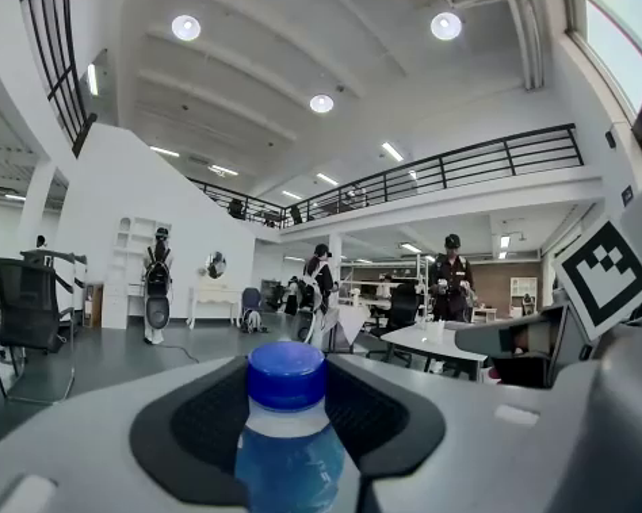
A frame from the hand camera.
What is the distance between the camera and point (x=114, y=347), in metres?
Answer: That's 1.573 m.
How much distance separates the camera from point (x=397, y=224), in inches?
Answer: 169.3 in.
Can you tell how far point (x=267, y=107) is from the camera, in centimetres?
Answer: I'd estimate 549.5 cm.
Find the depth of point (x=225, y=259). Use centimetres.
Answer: I'd say 411.4 cm.
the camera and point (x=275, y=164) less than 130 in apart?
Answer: No
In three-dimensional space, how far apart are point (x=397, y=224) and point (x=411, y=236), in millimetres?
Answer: About 1401 mm, straight-line.
